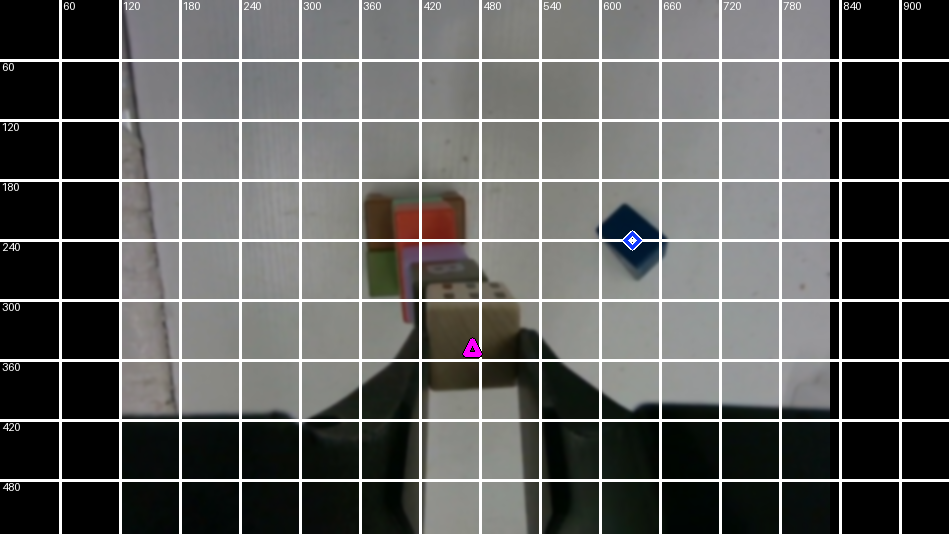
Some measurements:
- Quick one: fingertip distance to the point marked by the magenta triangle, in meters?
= 0.008
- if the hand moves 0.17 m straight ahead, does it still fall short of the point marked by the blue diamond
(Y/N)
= N
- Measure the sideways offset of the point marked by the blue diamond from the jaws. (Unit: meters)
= 0.106 right
